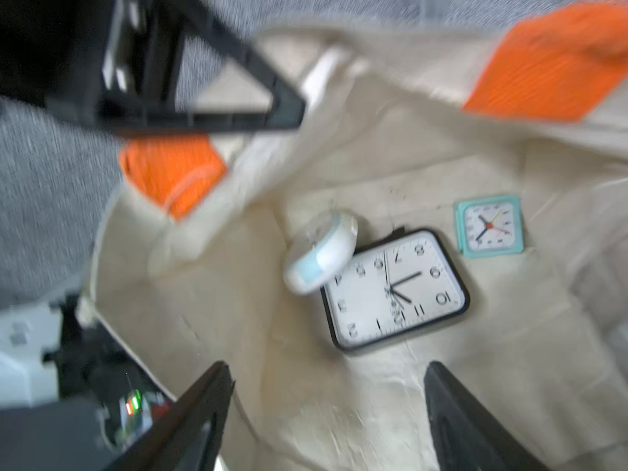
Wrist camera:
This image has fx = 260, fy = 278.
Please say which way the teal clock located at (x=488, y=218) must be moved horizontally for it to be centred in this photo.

Left

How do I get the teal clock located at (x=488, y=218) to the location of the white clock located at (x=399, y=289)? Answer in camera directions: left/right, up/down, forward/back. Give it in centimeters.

10.4 cm to the left, 7.4 cm down, 0.5 cm back

